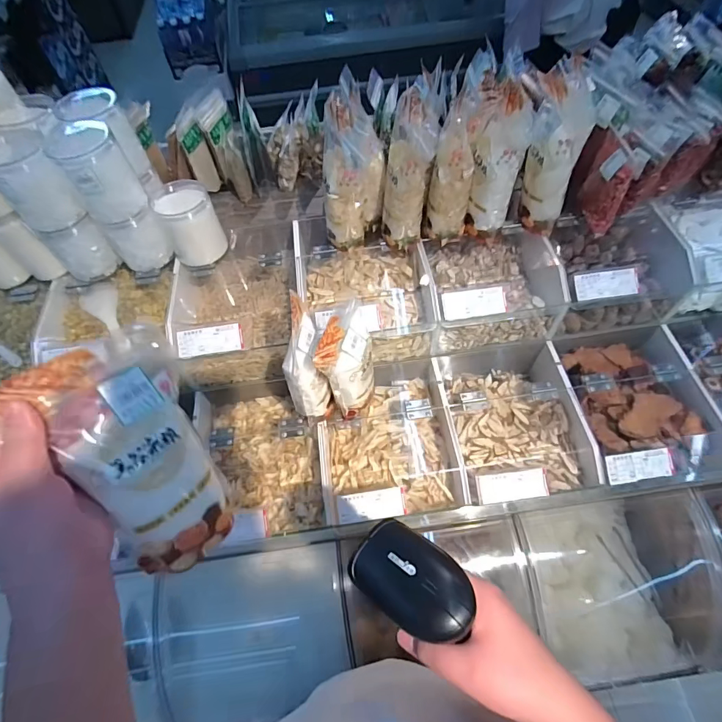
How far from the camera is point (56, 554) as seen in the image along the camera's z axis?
0.873 ft

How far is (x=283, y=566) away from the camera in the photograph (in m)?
0.81

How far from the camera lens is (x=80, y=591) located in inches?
10.89

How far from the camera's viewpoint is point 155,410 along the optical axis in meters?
0.33

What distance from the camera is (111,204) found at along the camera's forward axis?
58.6cm

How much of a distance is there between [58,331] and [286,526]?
0.47m

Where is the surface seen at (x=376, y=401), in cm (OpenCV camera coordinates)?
(2.7, 7.0, 72.2)

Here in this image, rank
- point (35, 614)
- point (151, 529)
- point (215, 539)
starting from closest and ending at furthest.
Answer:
point (35, 614) → point (151, 529) → point (215, 539)

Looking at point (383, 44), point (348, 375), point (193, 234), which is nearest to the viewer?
point (348, 375)

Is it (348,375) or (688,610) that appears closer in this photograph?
(348,375)

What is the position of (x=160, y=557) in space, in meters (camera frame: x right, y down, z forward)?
(-0.168, 0.165, 0.348)

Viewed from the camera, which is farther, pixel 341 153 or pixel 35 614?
pixel 341 153

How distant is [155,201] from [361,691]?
65.6 centimetres

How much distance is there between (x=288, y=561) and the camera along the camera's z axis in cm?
81.1

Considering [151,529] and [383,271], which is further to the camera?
[383,271]

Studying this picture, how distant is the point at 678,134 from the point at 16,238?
3.224ft

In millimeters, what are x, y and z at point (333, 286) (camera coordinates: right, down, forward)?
(-45, -124, 692)

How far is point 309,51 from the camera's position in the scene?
212.0 cm

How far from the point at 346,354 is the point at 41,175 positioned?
0.47m

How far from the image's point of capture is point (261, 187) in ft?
2.42

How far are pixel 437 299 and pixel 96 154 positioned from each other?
0.49m

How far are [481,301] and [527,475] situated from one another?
10.23 inches

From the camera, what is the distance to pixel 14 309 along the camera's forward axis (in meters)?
0.68
